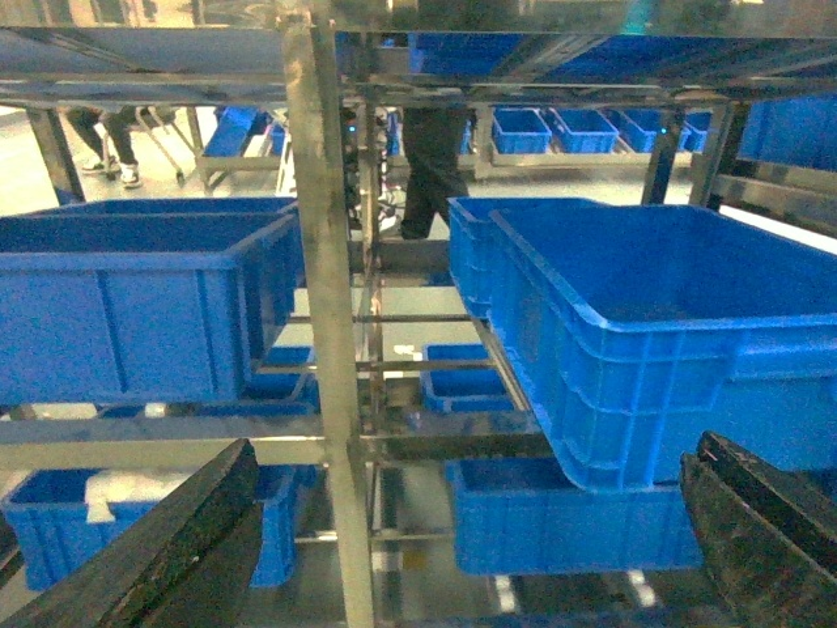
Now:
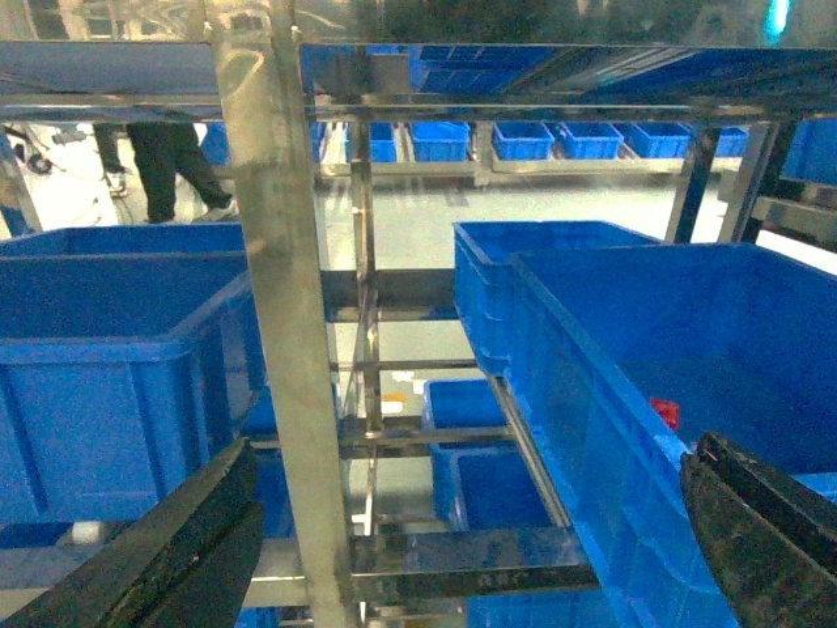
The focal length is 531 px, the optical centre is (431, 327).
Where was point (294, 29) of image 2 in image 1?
[332, 21]
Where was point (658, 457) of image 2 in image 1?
[575, 317]
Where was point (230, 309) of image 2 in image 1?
[264, 246]
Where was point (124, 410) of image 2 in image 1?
[190, 309]
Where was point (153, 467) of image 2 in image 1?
[209, 357]
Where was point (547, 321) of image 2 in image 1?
[516, 255]
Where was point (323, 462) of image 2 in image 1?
[341, 336]
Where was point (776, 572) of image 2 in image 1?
on the gripper
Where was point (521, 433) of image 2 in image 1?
[498, 358]
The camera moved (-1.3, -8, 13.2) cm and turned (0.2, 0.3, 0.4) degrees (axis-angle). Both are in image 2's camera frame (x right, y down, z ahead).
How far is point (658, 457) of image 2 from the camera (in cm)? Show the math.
Match in image 1: (575, 317)
Lens distortion: small
With the camera's turn undone = (575, 317) rotated by (-0.2, -0.3, -0.4) degrees = (572, 318)
Parallax in y = 318 − 457 = -139 px
Pixels from centre = 318 − 327 = -9 px
Depth = (focal length × move down − pixels from centre × move ahead) ÷ parallax = (531 × (-8) − (-9) × 13.2) ÷ (-139) = (-4248 − (-118.8)) ÷ (-139) = -4129.2 ÷ (-139) = 29.7 cm
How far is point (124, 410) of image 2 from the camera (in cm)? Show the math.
Match in image 1: (190, 309)
Lens distortion: small
With the camera's turn undone = (190, 309) rotated by (-0.2, -0.3, -0.4) degrees = (187, 313)
Parallax in y = 313 − 410 = -97 px
Pixels from centre = 313 − 327 = -14 px
Depth = (focal length × move down − pixels from centre × move ahead) ÷ parallax = (531 × (-8) − (-14) × 13.2) ÷ (-97) = (-4248 − (-184.8)) ÷ (-97) = -4063.2 ÷ (-97) = 41.9 cm
